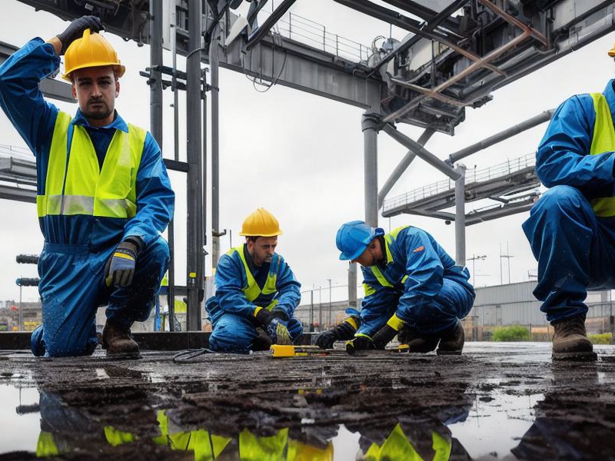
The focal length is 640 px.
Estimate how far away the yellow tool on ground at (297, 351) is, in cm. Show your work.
Edges: (271, 351), (330, 351)
Actual size ≈ 29.7 cm
Apparent size = 330 − 271 = 59 px
Depth = focal length × actual size / apparent size = 640 × 29.7 / 59 = 322.2 cm
